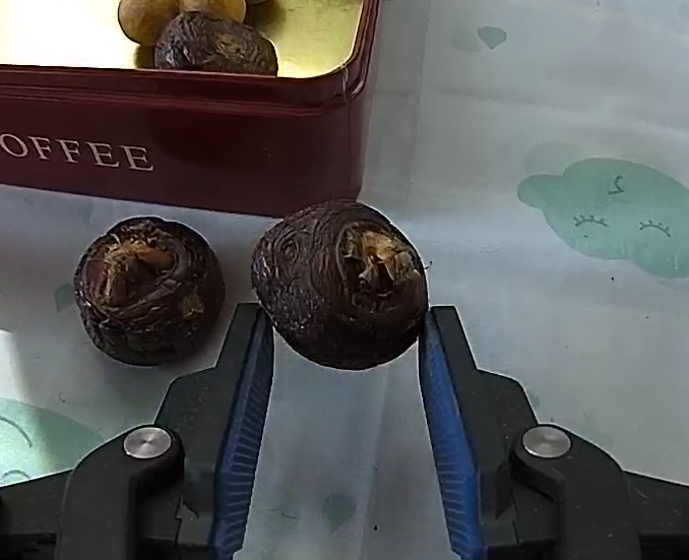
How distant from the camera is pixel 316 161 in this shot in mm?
156

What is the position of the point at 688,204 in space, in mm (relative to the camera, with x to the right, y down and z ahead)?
(111, -20, 179)

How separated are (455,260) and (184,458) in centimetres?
10.7

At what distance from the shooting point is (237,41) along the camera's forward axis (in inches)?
7.21

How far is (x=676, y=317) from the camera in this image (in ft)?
0.525

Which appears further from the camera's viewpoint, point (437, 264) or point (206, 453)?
point (437, 264)

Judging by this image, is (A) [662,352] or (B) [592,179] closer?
(A) [662,352]

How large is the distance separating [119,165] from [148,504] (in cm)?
11.4

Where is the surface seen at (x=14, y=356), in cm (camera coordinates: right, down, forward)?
(-8.8, 2.4, 15.2)

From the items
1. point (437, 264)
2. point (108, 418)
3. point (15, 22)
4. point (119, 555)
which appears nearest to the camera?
point (119, 555)

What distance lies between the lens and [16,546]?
0.223 ft

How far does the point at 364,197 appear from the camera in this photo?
0.589ft

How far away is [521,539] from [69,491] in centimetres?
5.5

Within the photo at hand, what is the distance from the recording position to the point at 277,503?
137 millimetres

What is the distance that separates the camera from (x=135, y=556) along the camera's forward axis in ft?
0.205

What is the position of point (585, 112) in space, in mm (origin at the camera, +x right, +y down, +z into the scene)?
(83, -55, 199)

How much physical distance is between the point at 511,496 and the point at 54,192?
0.528ft

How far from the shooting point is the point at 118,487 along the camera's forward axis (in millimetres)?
72

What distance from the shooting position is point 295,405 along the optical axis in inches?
5.87

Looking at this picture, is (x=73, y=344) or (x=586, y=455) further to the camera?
(x=73, y=344)

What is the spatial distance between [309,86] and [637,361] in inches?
4.33

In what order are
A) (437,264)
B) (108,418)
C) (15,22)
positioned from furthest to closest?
(15,22) → (437,264) → (108,418)
